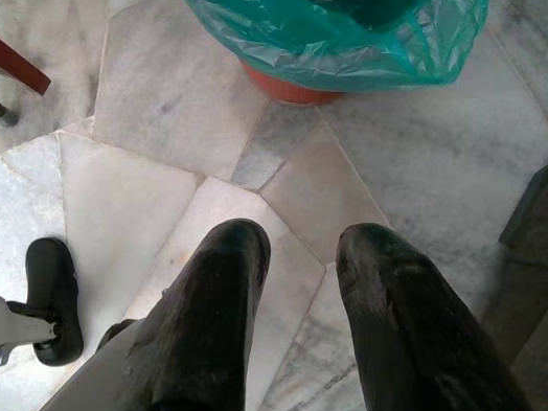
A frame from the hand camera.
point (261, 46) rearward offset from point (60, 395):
224 millimetres
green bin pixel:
(336, 16)
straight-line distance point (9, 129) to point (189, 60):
295 millimetres
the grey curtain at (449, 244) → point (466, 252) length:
grey curtain not found
